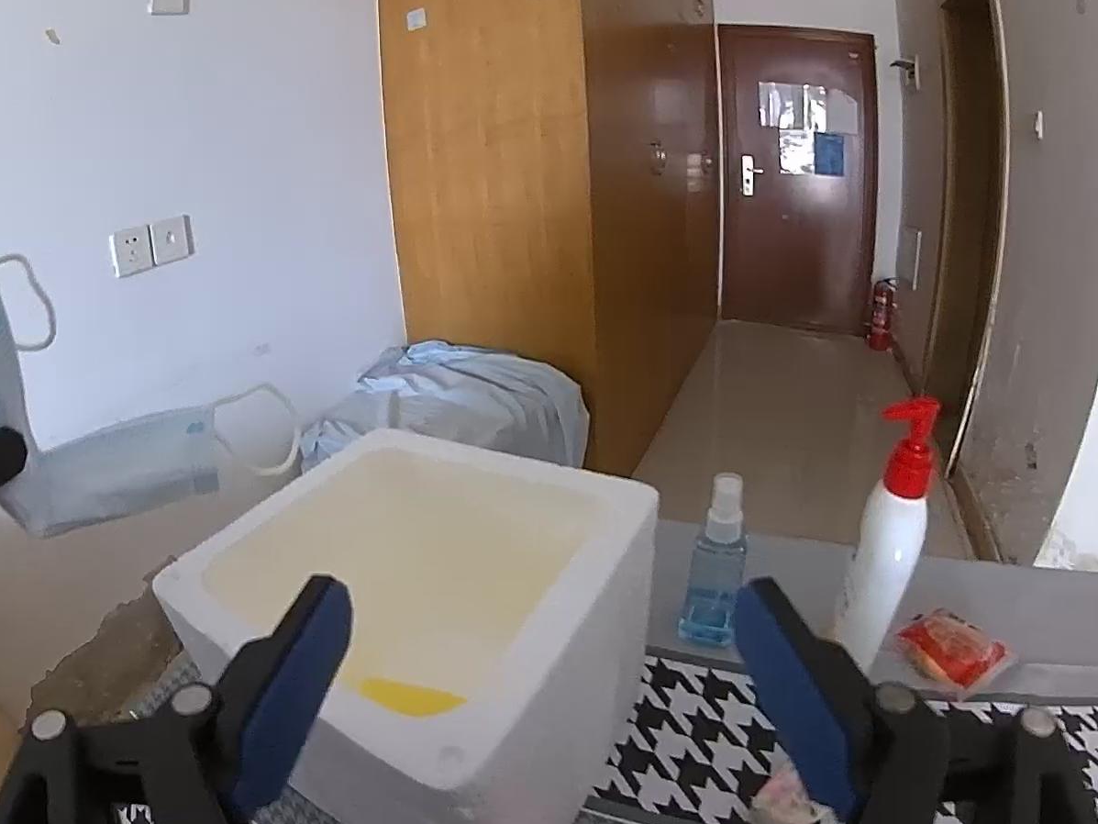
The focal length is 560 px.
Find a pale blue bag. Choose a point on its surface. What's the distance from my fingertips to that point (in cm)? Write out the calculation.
Where the fingertips would meet: at (545, 585), depth ≈ 12.9 cm
Pale blue bag: at (450, 402), depth ≈ 132.0 cm
Forward = object depth − fingertip depth = 132.0 − 12.9 = 119.1 cm
Right of the fingertips ≈ -21.4 cm
Down from the fingertips ≈ -10.3 cm
Straight-line distance = √(forward² + right² + down²) = √(119.1² + (-21.4)² + (-10.3)²) = 121.4 cm
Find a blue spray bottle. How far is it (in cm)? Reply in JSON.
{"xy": [715, 566], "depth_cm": 33.5}
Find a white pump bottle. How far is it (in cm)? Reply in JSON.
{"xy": [895, 530], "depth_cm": 25.4}
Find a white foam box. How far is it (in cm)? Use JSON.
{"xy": [411, 613], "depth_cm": 34.7}
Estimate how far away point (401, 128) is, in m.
1.34
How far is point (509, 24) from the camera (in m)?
1.10
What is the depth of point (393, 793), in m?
0.15
